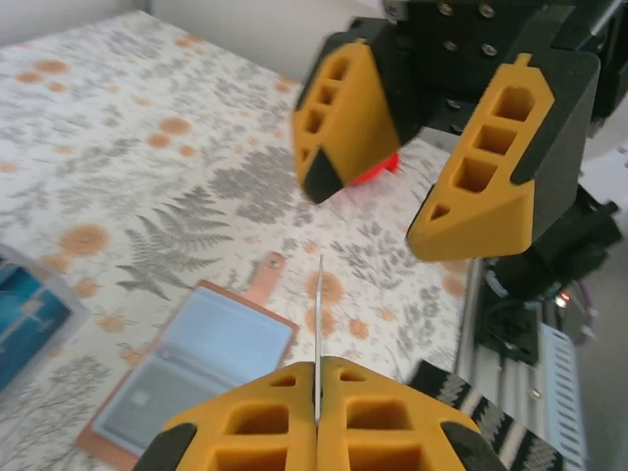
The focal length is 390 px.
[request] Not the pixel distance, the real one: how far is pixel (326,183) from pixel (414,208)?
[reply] Just about 39.1 cm.
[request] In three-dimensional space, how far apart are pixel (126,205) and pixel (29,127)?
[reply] Just about 16.9 cm.
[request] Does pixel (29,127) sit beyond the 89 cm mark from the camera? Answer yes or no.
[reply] No
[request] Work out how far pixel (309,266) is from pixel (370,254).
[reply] About 7.9 cm, straight-line.
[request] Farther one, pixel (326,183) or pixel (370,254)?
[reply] Pixel (370,254) is further away.
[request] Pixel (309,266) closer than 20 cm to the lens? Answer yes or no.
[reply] No
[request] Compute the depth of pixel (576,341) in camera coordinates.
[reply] Roughly 44.2 cm.
